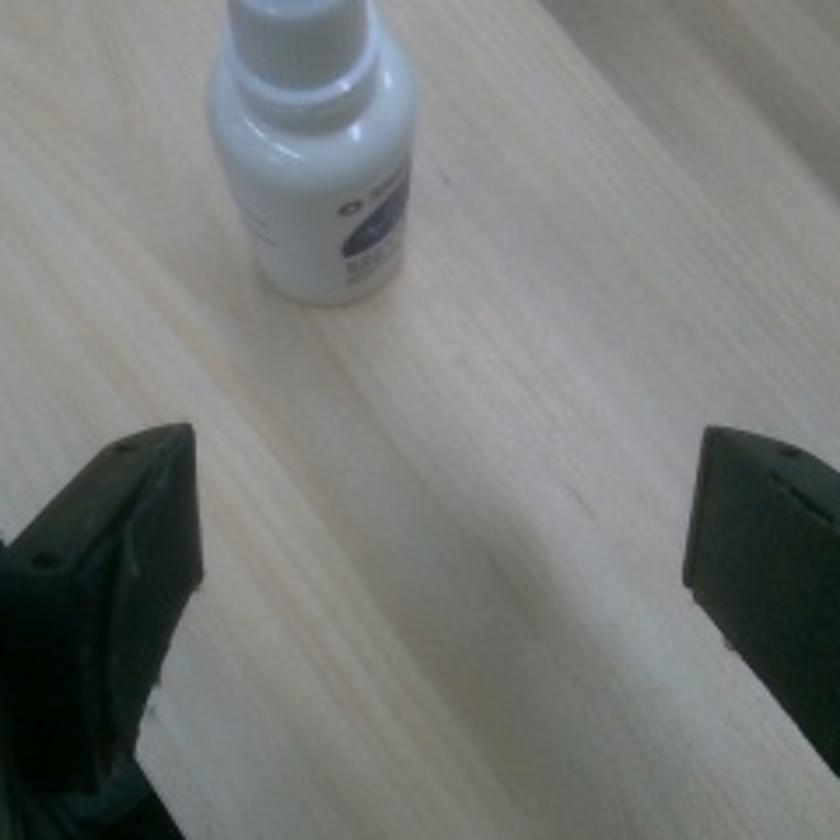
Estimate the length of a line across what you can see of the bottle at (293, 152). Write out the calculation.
Real size: about 2.7 cm
Edge pixels: (218, 152), (411, 152)
Apparent size = 411 - 218 = 193 px
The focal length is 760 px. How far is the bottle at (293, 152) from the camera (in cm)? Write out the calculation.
Depth = focal length * real size / apparent size = 760 * 2.7 / 193 = 10.6 cm
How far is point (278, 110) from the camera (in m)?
0.097
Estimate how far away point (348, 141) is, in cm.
10.3
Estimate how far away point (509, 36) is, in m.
0.164
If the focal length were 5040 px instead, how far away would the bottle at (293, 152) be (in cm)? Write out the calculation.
Depth = focal length * real size / apparent size = 5040 * 2.7 / 193 = 70.5 cm
